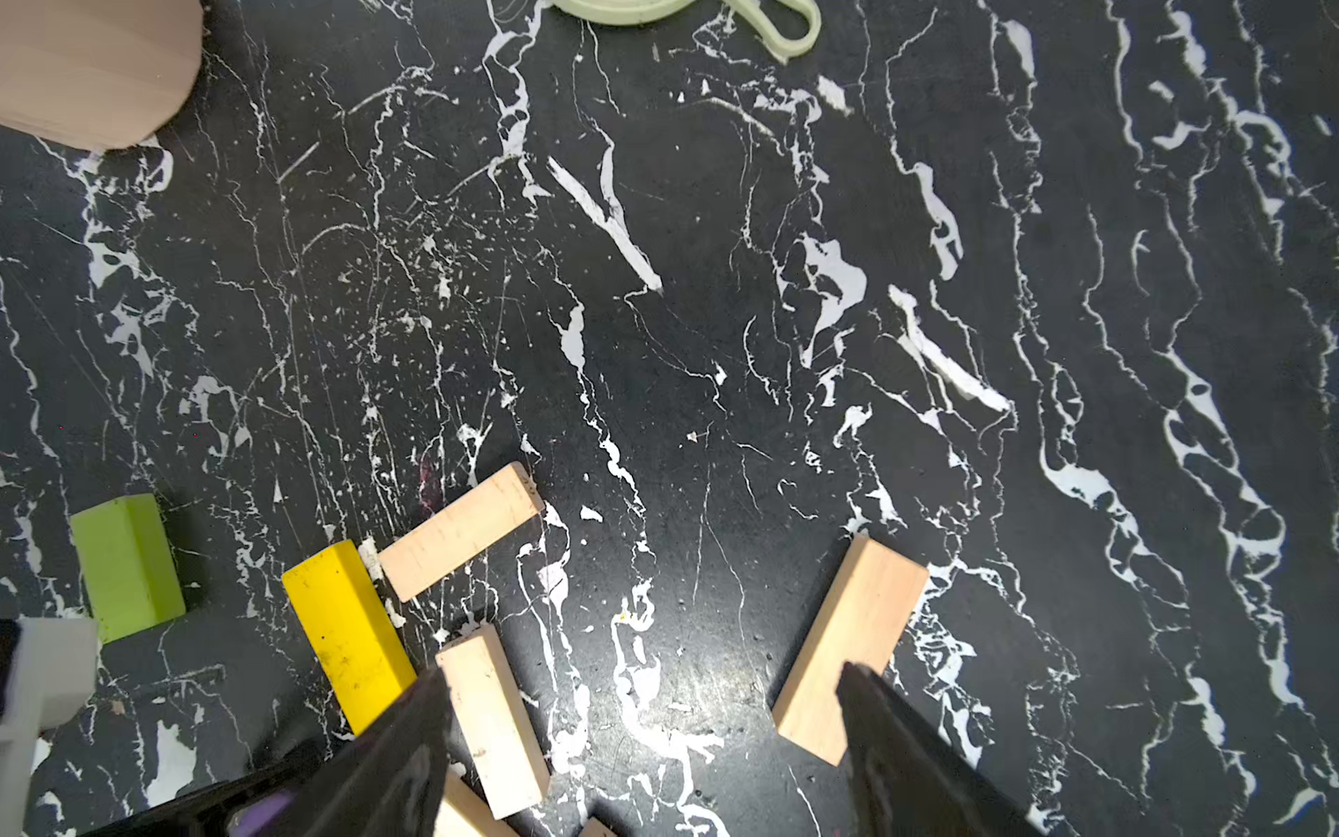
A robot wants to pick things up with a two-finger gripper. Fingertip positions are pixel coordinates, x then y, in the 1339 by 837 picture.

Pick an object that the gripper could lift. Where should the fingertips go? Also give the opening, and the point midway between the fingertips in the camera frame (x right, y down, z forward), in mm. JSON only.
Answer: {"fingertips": [[288, 617], [430, 638]], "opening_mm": 73, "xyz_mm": [-142, 93, 229]}

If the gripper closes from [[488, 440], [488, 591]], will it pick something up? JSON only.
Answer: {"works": true}

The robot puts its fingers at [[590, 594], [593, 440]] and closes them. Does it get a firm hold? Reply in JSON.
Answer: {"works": false, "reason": "misses"}

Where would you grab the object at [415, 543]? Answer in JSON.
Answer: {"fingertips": [[442, 484], [492, 573]]}

